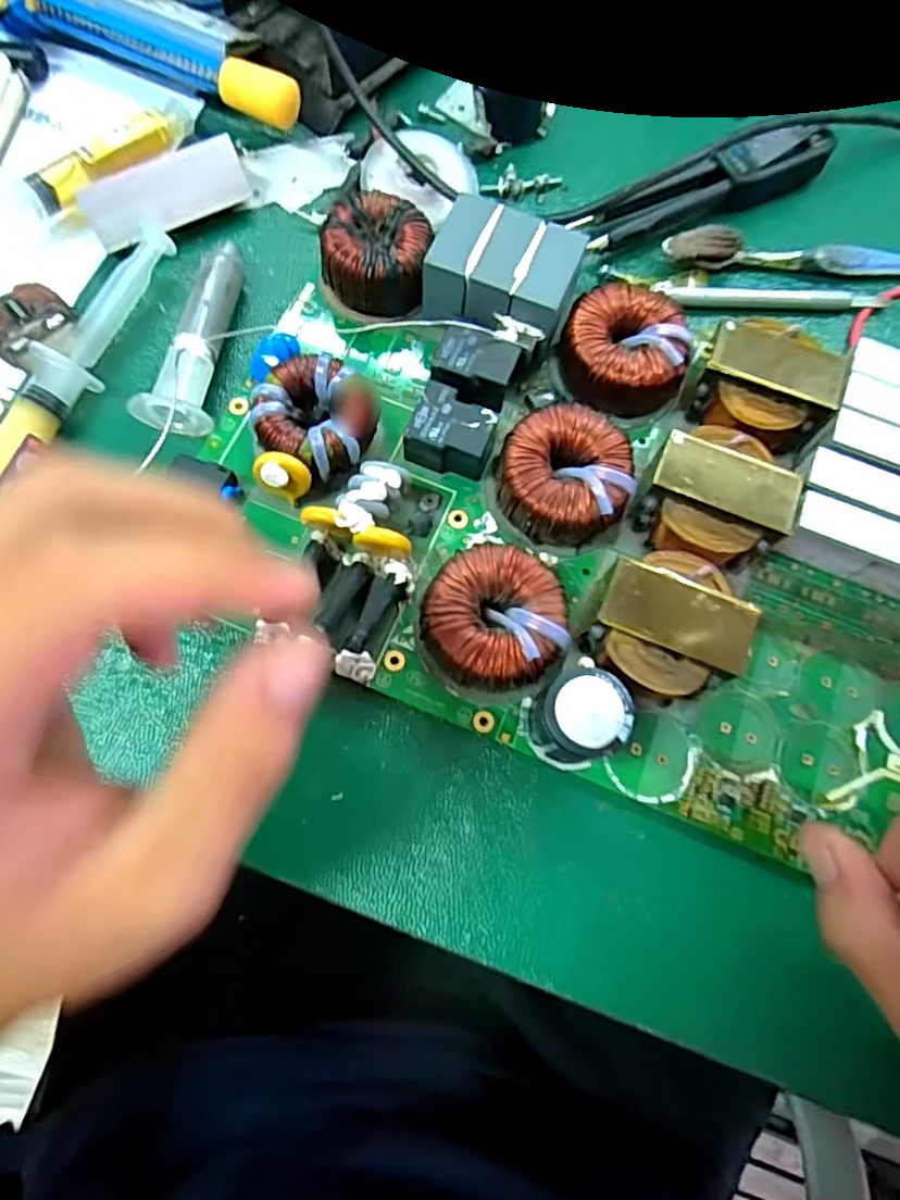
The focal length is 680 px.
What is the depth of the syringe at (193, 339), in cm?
28.3
